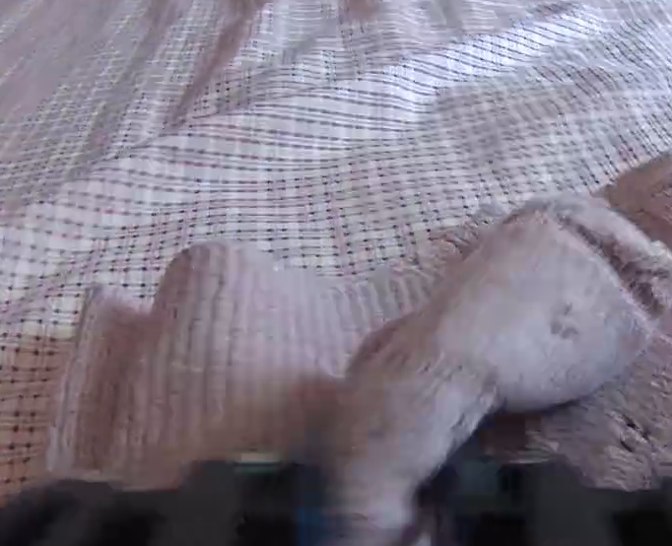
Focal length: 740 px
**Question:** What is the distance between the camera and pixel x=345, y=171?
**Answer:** 33 cm.

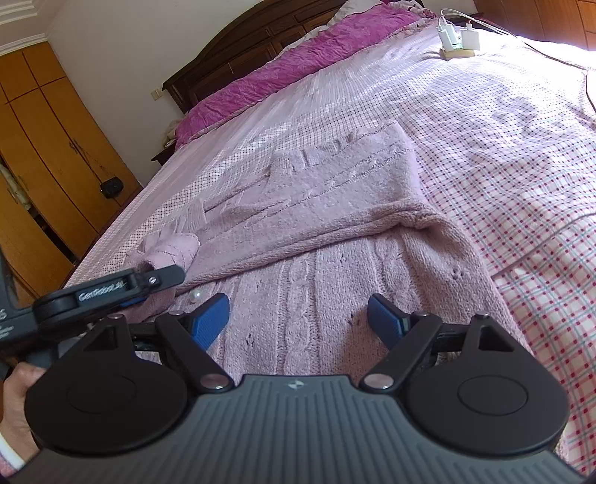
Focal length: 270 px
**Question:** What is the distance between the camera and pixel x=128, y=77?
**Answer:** 186 cm.

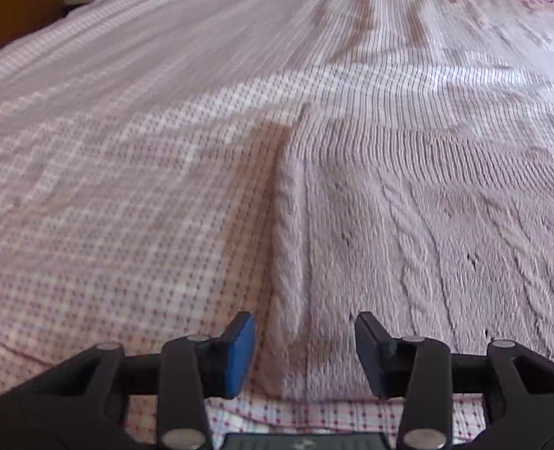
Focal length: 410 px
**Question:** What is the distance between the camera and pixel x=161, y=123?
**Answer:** 34 cm.

